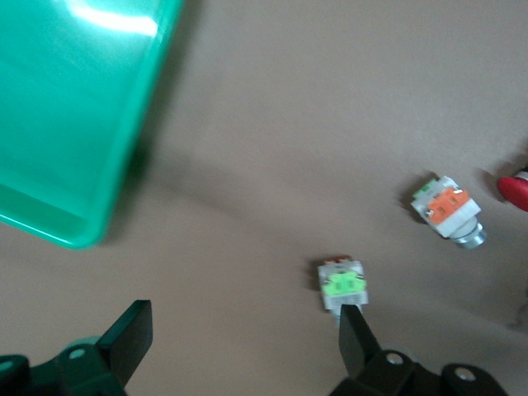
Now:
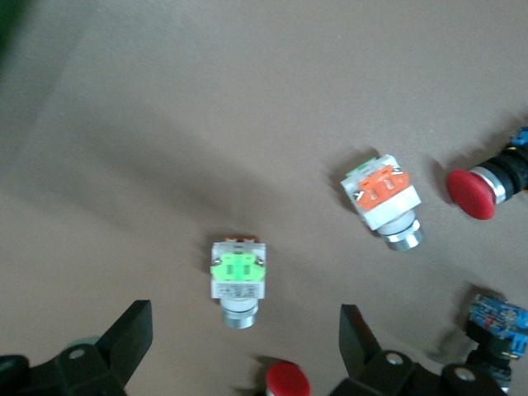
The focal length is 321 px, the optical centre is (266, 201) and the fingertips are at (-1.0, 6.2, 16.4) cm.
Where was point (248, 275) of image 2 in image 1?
[352, 288]
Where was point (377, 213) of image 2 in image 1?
[446, 224]
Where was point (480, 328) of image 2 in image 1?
out of view
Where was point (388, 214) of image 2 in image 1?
[456, 224]
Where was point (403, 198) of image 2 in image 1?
[466, 209]
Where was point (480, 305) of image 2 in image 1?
out of view
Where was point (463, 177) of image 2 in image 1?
[513, 183]
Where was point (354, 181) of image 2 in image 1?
[423, 203]
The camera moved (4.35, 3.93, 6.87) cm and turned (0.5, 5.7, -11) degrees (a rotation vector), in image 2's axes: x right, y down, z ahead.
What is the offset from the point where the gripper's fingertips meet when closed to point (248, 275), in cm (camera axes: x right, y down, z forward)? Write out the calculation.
Match in image 1: (352, 288)
Lens distortion: small
Without the rotation = (352, 288) rotated by (-0.5, -5.7, 11) degrees = (301, 301)
Disparity in x = 301 - 248 = 53 px
Pixels from centre = 301 - 266 = 35 px
Depth = (focal length * move right - pixels from centre * move ahead) / disparity = (321 * 4.35 - 35 * 6.87) / 53 = (1396.35 - 240.45) / 53 = 1155.9 / 53 = 21.8 cm
Right of the camera = (x - centre x) * depth / focal length = (248 - 266) * 21.8 / 321 = -1.2 cm
Down from the camera = (y - centre y) * depth / focal length = (275 - 201) * 21.8 / 321 = 5.0 cm
From the fingertips = (right, down, depth) - fingertips = (-1.2, 5.0, 21.8) - (-1.0, 6.2, 16.4) = (-0.2, -1.2, 5.4) cm
Between the fingers? no
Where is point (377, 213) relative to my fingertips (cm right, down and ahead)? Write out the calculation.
Match in image 1: (446, 224)
Lens distortion: small
Without the rotation = (446, 224) rotated by (-0.5, -5.7, 11) degrees = (399, 255)
Disparity in y = 255 - 213 = 42 px
Pixels from centre = 255 - 201 = 54 px
Depth = (focal length * move down - pixels from centre * move ahead) / disparity = (321 * 3.93 - 54 * 6.87) / 42 = (1261.53 - 370.98) / 42 = 890.55 / 42 = 21.2 cm
Right of the camera = (x - centre x) * depth / focal length = (377 - 266) * 21.2 / 321 = 7.3 cm
Down from the camera = (y - centre y) * depth / focal length = (213 - 201) * 21.2 / 321 = 0.8 cm
From the fingertips = (right, down, depth) - fingertips = (7.3, 0.8, 21.2) - (-1.0, 6.2, 16.4) = (8.3, -5.4, 4.8) cm
Between the fingers? no
